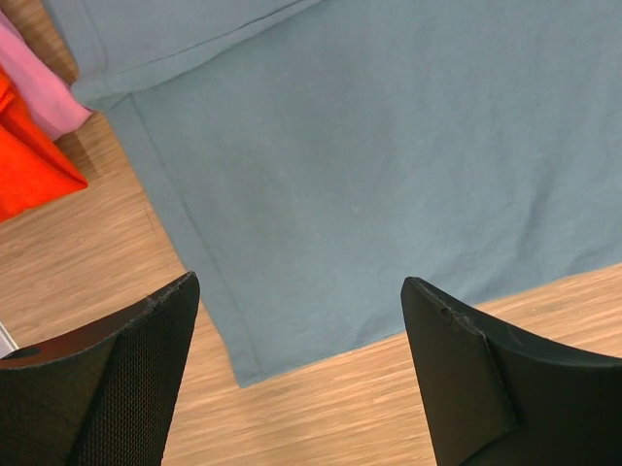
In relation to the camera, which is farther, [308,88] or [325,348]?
[325,348]

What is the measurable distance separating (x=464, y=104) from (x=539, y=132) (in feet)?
0.165

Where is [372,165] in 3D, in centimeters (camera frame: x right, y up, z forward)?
(4.0, 4.6, 25.4)

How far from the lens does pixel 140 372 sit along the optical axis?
96 mm

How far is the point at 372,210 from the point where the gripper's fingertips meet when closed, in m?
0.127

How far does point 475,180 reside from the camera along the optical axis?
0.814ft

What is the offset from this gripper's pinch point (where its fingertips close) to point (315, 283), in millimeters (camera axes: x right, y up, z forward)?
(6, -18, 135)

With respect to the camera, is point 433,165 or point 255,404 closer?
point 433,165

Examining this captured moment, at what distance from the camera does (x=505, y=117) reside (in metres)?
0.235

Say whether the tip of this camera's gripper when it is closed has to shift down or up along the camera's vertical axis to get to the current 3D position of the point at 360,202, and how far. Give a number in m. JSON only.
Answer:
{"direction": "up", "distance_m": 0.041}

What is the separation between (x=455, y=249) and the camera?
264mm

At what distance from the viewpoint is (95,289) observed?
0.309 m

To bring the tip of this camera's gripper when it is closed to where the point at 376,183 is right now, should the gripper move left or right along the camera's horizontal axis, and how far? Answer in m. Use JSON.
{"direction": "right", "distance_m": 0.047}

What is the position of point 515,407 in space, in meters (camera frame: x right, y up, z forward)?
(0.039, -0.033, 0.071)

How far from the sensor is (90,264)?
0.303 metres

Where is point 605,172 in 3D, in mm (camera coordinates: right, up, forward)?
(185, 40, 237)

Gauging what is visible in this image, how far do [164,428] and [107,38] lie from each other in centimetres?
24.5

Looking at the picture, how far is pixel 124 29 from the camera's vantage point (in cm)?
24.3

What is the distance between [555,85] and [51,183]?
31.7 cm

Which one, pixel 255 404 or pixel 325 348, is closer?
pixel 325 348

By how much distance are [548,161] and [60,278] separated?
0.372 meters

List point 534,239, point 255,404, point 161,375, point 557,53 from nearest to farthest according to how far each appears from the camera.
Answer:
point 161,375
point 557,53
point 534,239
point 255,404

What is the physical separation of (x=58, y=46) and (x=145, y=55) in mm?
71

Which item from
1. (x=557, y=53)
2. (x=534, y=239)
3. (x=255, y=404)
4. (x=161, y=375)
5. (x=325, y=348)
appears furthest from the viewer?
(x=255, y=404)

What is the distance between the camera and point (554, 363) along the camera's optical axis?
0.063 metres

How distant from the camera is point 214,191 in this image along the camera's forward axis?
272mm

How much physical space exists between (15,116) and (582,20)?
332 mm
